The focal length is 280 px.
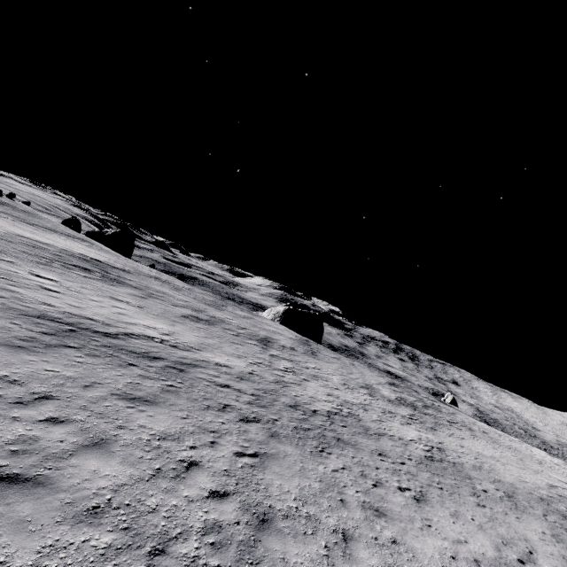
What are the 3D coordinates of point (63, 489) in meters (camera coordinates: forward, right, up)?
(5.02, -3.90, -3.65)

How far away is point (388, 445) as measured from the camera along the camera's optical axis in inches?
579

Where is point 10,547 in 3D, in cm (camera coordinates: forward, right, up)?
(390, -376, -362)

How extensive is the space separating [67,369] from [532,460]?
35.7 m

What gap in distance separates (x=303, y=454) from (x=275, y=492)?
9.34ft

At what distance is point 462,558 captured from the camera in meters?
7.95

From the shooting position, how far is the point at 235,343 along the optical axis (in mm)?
23734

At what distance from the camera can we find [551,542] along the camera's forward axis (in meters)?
11.4

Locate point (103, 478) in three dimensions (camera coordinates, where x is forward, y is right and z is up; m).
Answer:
(5.58, -3.55, -3.85)

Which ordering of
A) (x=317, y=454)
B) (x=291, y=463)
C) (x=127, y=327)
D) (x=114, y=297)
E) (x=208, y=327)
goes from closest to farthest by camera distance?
(x=291, y=463)
(x=317, y=454)
(x=127, y=327)
(x=114, y=297)
(x=208, y=327)

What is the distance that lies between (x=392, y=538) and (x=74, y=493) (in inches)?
304

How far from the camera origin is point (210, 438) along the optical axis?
27.9 feet

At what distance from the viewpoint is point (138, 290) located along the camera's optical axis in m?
28.6

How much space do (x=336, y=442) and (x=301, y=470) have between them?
12.7 ft

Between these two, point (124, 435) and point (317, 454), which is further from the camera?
point (317, 454)

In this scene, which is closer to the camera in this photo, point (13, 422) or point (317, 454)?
point (13, 422)

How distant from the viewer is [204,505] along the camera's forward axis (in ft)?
19.7

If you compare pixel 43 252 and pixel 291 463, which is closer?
pixel 291 463

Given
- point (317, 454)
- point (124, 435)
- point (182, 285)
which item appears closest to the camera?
point (124, 435)

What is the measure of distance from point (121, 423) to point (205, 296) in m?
40.1

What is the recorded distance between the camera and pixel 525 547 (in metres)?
10.1

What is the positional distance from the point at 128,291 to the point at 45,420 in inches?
841

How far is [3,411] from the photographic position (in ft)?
20.3
